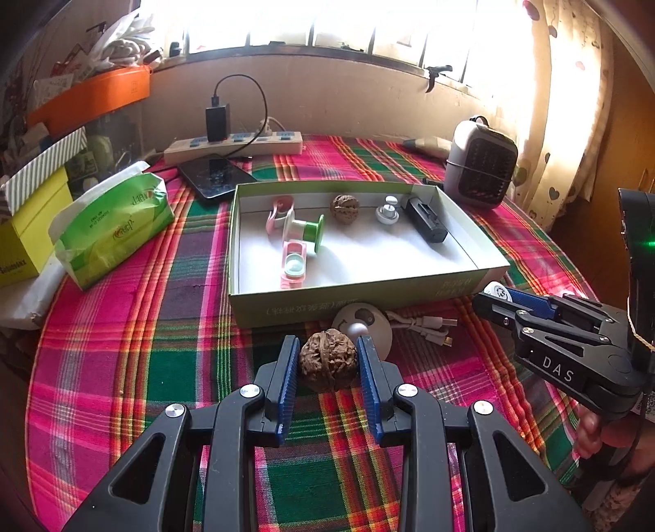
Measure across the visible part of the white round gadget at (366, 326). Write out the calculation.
Real size ≈ 3.9 cm
Opposite edges: (340, 310), (391, 342)
Size in the image = √((391 - 340)² + (342 - 310)²) = 60 px
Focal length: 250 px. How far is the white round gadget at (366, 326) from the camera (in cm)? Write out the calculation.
Distance from the camera = focal length · real size / size in the image = 250 · 3.9 / 60 = 16.2 cm
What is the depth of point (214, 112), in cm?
33.1
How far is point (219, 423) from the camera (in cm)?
6.1
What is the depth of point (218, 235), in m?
0.23
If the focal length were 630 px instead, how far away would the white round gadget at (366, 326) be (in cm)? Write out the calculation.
Distance from the camera = focal length · real size / size in the image = 630 · 3.9 / 60 = 41.0 cm
